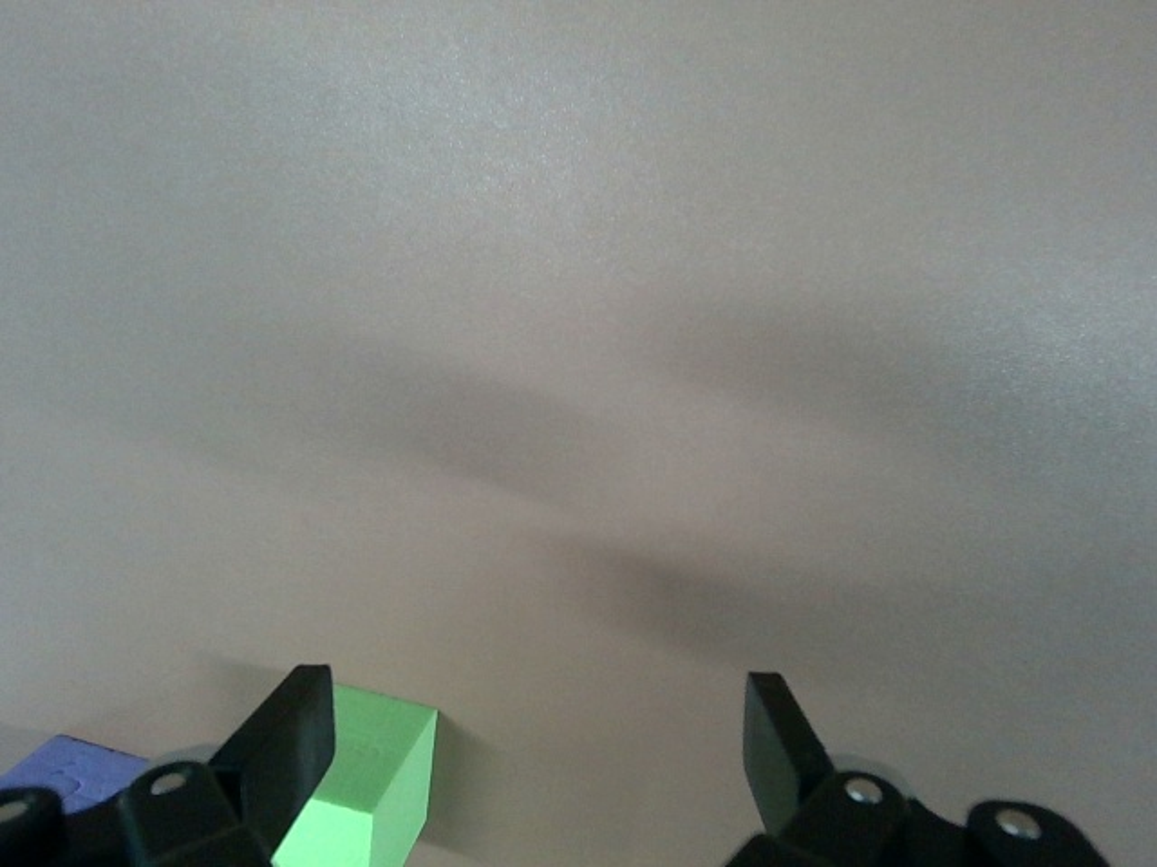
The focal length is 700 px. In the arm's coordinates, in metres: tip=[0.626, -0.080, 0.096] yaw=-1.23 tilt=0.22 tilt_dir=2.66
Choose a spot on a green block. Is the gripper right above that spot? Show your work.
Green block: pixel (373, 786)
Spot straight below the gripper: (599, 545)
Gap right in the image: about -0.077 m
Gap up in the image: about -0.080 m
Image right, in the arm's axes = (cos(yaw), sin(yaw)) = (cos(-1.23), sin(-1.23)) = (0.334, -0.942)
Image up, in the arm's axes = (-sin(yaw), cos(yaw)) = (0.942, 0.334)
Move = gap right * image right + gap up * image up = -0.077 * (0.334, -0.942) + (-0.080) * (0.942, 0.334) = (-0.101, 0.046) m
New position = tip + move = (0.626, -0.080) + (-0.101, 0.046) = (0.525, -0.034) m
Distance to move = sqrt((-0.101)^2 + 0.046^2) = 0.111 m
Lined up (within 0.02 m)? 0.111 >= 0.02, so no
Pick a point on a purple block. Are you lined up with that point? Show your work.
Purple block: pixel (75, 768)
Spot straight below the gripper: (599, 545)
Gap right in the image: about -0.246 m
Gap up in the image: about -0.121 m
Image right, in the arm's axes = (cos(yaw), sin(yaw)) = (cos(-1.23), sin(-1.23)) = (0.334, -0.942)
Image up, in the arm's axes = (-sin(yaw), cos(yaw)) = (0.942, 0.334)
Move = gap right * image right + gap up * image up = -0.246 * (0.334, -0.942) + (-0.121) * (0.942, 0.334) = (-0.196, 0.191) m
New position = tip + move = (0.626, -0.080) + (-0.196, 0.191) = (0.430, 0.111) m
Distance to move = sqrt((-0.196)^2 + 0.191^2) = 0.274 m
Lined up (within 0.02 m)? 0.274 >= 0.02, so no
